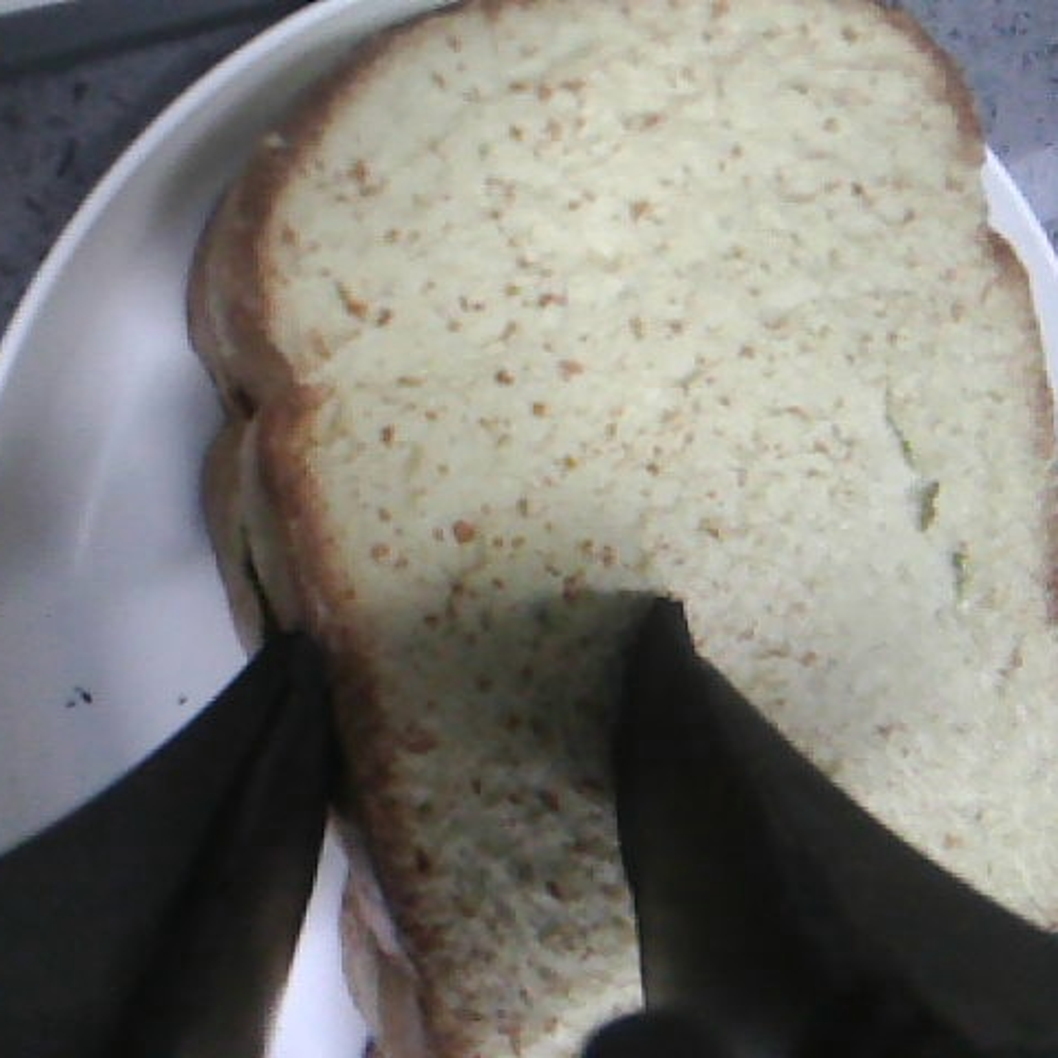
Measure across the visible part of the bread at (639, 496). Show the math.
True size: about 11.1 cm
Edge pixels: (233, 605), (1047, 387)
Size in pixels = sqrt((1047 - 233)^2 + (605 - 387)^2) = 843 px
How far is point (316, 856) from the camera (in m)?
0.116
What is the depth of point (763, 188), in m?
0.128
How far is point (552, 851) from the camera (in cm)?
12.1
